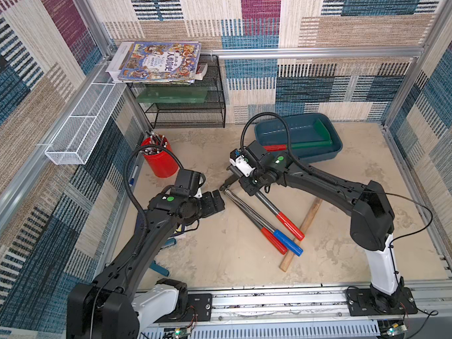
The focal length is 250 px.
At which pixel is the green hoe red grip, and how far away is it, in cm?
(324, 140), 114.5 cm
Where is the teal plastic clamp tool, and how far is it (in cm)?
(169, 241), 86.9 cm
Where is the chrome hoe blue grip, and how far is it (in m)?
(291, 245), 0.818 m
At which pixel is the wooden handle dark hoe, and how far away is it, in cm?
(311, 214), 92.2 cm
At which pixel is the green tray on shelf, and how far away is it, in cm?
(152, 94), 100.5 cm
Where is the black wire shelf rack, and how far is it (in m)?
(202, 102), 0.957 m
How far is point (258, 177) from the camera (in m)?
0.72
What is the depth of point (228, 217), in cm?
93.4
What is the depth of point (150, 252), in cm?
48.6
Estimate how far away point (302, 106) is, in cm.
120.0
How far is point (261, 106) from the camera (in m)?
1.19
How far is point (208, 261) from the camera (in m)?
0.84
